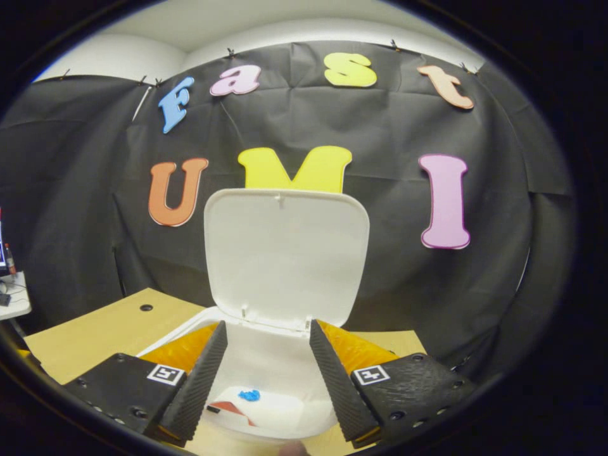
Find which of the spot at pixel [267, 122] and the spot at pixel [277, 312] lies farther from the camera. Answer in a sentence. -> From the camera's viewpoint, the farther of the spot at pixel [267, 122] and the spot at pixel [277, 312] is the spot at pixel [267, 122].
From where this photo was taken, how far away is the spot at pixel [237, 323] (mm)? Answer in a sentence. -> The scene depth at the spot at pixel [237, 323] is 235 mm.
Find the distance between the spot at pixel [362, 212] and the camera. [mm] Answer in a sentence. -> The camera sees the spot at pixel [362, 212] at a depth of 203 mm.
